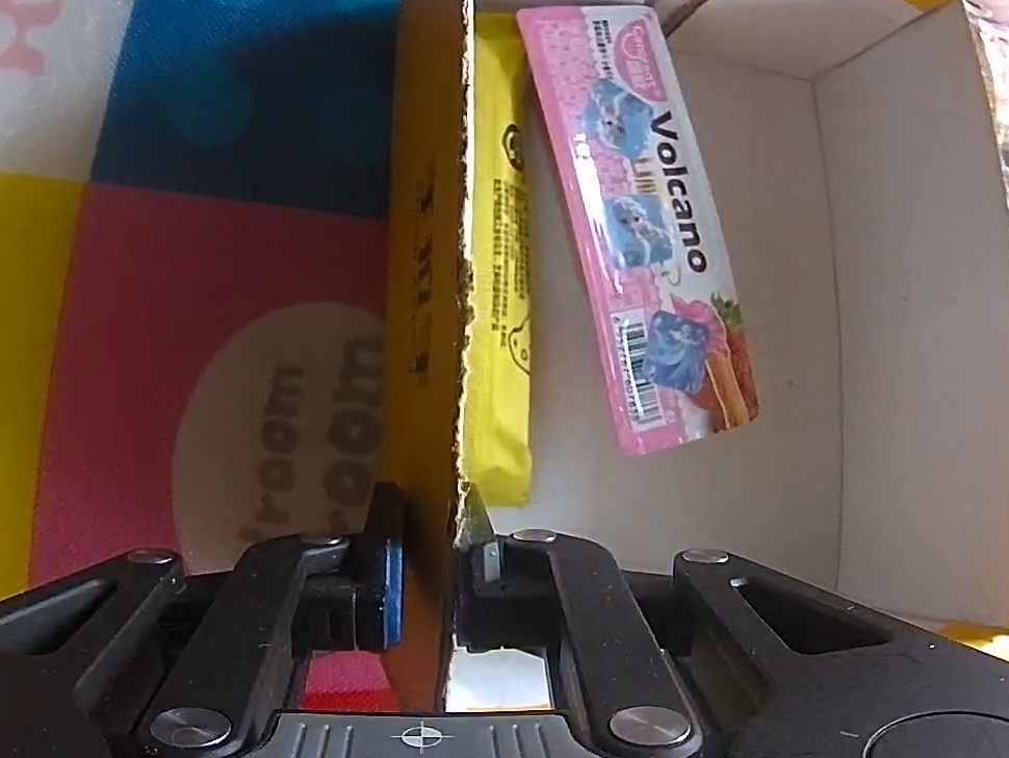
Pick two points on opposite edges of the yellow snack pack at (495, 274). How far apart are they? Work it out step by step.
Actual size ≈ 13.1 cm
Endpoints: (495, 14), (495, 506)
Size in the image = 506 - 14 = 492 px
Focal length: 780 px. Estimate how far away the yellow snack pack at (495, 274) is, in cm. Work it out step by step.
Depth = focal length · actual size / size in the image = 780 · 13.1 / 492 = 20.8 cm
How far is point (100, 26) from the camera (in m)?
0.202
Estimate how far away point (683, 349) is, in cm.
19.6
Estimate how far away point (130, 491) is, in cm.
18.4
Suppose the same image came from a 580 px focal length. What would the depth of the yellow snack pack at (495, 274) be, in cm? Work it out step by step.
Depth = focal length · actual size / size in the image = 580 · 13.1 / 492 = 15.4 cm
